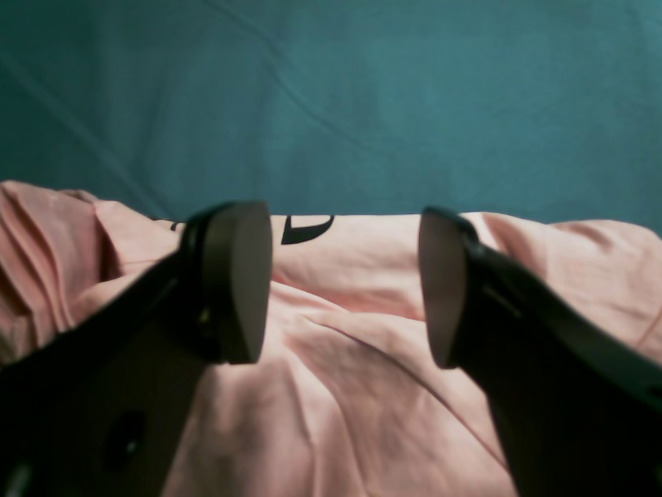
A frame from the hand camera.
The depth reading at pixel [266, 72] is 11.9 inches.
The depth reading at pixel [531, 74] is 11.0 inches.
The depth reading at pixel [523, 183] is 9.9 inches.
